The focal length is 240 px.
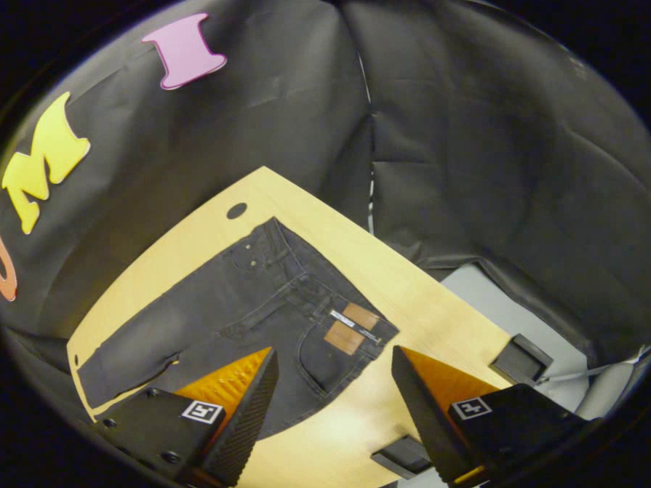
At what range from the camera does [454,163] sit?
0.66m

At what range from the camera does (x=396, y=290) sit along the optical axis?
0.30 metres

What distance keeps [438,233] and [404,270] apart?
77.3cm

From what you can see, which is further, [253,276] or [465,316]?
[253,276]

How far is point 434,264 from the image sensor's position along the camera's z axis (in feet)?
3.68

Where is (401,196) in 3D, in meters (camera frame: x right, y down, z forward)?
(0.306, -0.224, 0.899)

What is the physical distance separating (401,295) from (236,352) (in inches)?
9.52

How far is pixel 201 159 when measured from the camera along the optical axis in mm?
494

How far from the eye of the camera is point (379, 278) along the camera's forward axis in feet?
1.03

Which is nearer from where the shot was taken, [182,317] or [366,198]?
[182,317]

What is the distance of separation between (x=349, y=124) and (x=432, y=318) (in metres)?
0.69

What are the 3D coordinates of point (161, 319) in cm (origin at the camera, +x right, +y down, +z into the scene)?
(-30.2, 15.1, 33.0)

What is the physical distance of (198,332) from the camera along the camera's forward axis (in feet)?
0.99

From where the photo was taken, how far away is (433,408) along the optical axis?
62mm

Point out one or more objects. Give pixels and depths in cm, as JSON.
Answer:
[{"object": "light wooden table", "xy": [418, 294], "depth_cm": 28.4}]

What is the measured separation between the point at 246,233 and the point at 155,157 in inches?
12.95

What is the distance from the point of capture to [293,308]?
0.981 feet

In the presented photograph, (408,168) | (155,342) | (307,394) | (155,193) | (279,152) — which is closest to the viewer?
(307,394)
